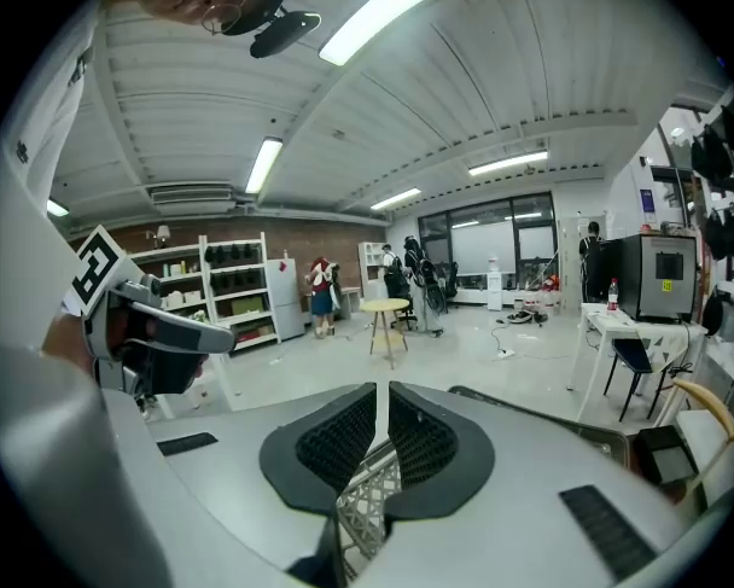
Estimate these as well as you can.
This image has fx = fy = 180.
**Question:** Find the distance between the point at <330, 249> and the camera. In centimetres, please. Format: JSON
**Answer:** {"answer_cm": 436.0}

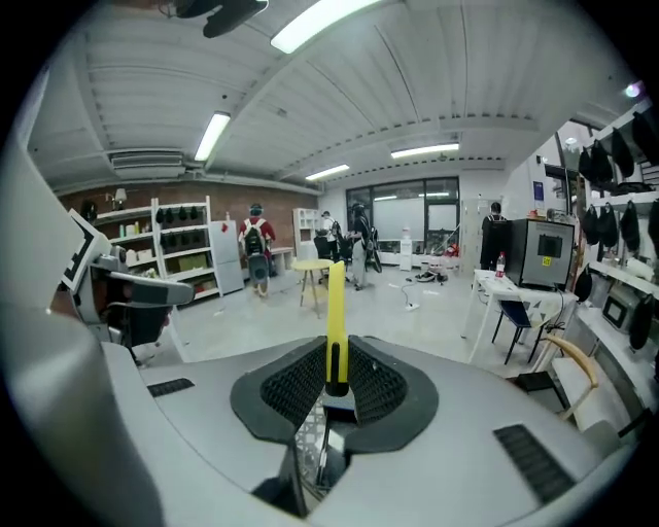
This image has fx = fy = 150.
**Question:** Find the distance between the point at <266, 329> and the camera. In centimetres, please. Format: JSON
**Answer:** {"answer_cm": 173.4}

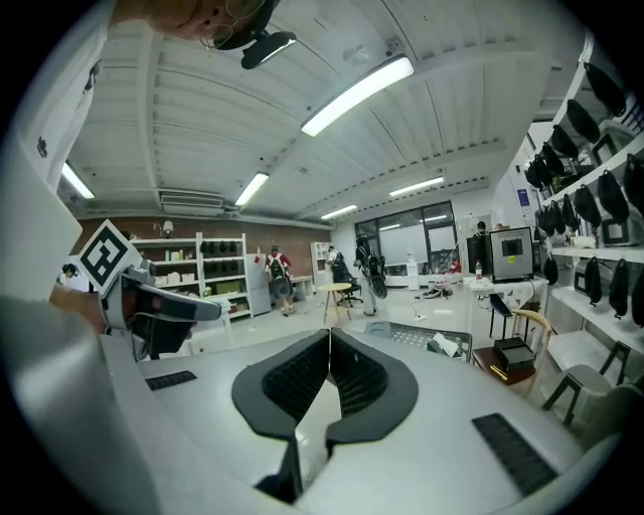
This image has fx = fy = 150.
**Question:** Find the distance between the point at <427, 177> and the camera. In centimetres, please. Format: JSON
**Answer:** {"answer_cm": 298.1}

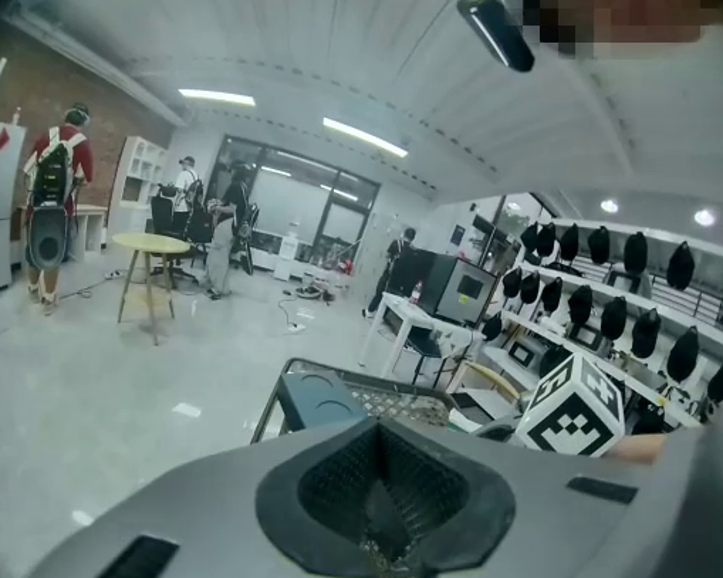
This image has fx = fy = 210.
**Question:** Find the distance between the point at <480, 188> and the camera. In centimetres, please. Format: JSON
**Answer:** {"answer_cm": 329.2}

